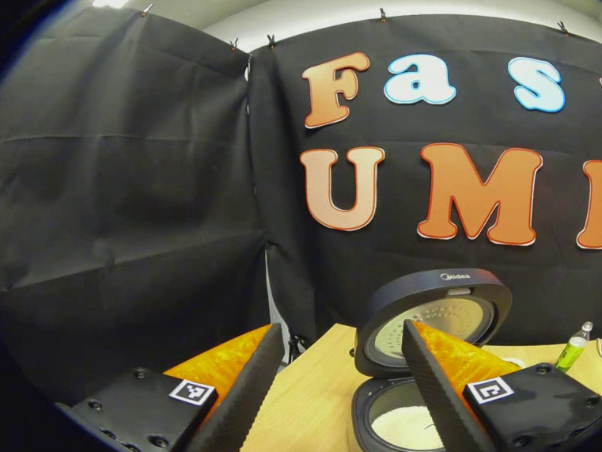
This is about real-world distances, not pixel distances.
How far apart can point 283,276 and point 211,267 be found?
0.346 meters

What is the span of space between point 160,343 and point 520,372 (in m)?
0.891

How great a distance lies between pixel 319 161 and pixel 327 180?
81mm

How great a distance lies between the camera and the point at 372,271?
814 mm

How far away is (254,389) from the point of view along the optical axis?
91mm

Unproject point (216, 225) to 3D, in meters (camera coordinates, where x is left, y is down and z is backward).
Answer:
(0.306, -0.002, -0.875)

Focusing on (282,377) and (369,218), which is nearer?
(282,377)

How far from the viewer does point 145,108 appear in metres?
0.602

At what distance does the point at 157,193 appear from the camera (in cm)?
67.9

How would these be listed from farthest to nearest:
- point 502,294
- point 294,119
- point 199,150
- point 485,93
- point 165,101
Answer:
1. point 294,119
2. point 199,150
3. point 165,101
4. point 485,93
5. point 502,294

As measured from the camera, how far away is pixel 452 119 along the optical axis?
0.567 metres

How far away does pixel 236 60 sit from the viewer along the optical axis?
871 mm

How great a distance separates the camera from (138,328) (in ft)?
1.940

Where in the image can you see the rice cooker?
(384, 436)

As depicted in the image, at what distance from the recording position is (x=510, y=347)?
496mm

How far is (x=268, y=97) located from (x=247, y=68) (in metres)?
0.247

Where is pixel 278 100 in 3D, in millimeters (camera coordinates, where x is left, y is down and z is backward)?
(109, -580, -924)

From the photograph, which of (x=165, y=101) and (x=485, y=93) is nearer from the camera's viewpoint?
(x=485, y=93)
